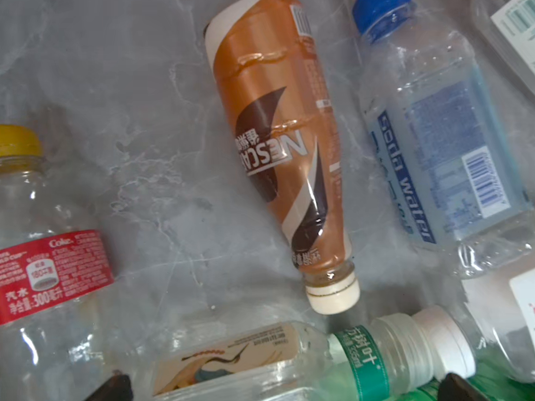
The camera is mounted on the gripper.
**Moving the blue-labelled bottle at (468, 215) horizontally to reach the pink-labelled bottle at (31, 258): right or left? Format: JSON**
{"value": "left"}

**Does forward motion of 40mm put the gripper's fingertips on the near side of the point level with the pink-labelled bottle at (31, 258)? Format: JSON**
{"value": true}

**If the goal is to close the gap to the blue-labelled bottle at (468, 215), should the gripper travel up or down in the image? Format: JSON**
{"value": "up"}

